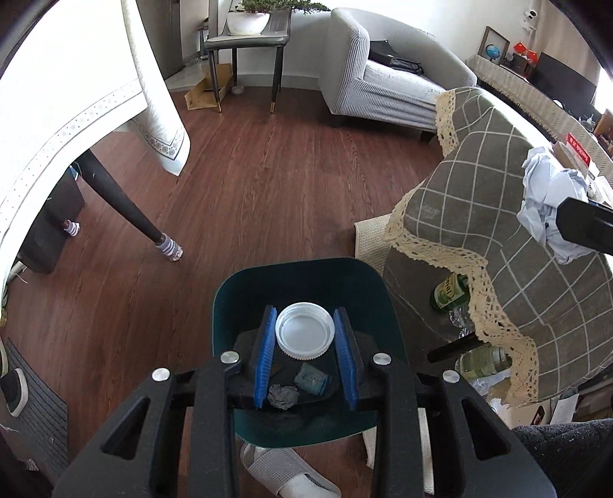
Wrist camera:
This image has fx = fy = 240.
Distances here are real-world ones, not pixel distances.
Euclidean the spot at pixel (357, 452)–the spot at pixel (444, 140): 24.9 inches
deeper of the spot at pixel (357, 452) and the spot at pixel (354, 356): the spot at pixel (357, 452)
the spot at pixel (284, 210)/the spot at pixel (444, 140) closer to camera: the spot at pixel (444, 140)
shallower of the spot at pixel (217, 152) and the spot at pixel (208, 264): the spot at pixel (208, 264)
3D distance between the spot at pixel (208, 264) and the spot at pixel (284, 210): 11.2 inches
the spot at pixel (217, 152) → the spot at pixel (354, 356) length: 38.2 inches
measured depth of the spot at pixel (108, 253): 22.2 inches
